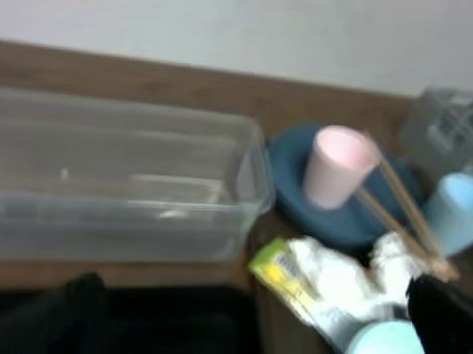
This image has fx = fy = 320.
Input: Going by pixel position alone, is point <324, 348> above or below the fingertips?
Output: Below.
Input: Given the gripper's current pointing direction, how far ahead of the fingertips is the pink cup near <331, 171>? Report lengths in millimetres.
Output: 249 millimetres.
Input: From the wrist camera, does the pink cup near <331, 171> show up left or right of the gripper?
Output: Right.
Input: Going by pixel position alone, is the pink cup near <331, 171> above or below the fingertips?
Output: Above.
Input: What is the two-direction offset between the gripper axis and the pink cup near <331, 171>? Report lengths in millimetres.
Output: Right: 83 millimetres / down: 77 millimetres.
